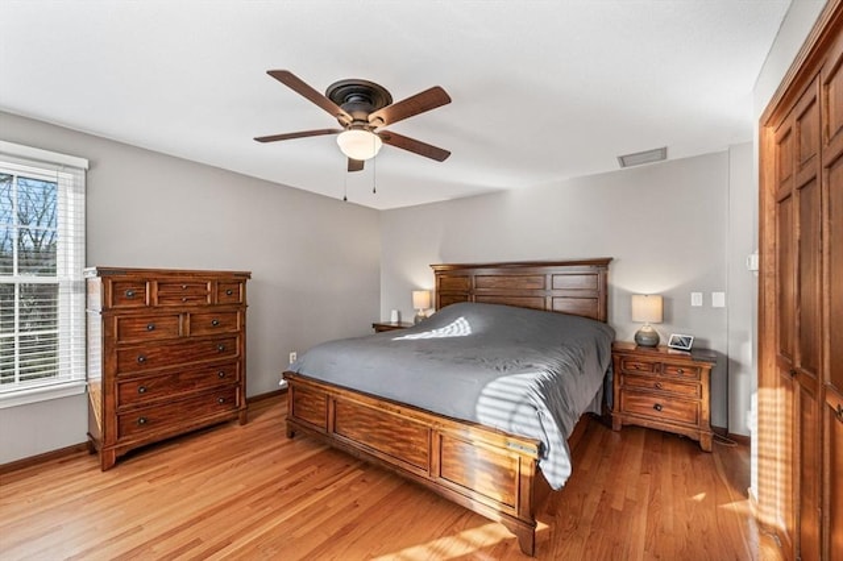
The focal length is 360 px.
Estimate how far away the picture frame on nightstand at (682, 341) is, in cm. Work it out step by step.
Opposite edges: (667, 342), (693, 342)
Actual size ≈ 22.3 cm
Size in the image = 693 − 667 = 26 px
Depth = focal length × actual size ÷ size in the image = 360 × 22.3 ÷ 26 = 308.8 cm
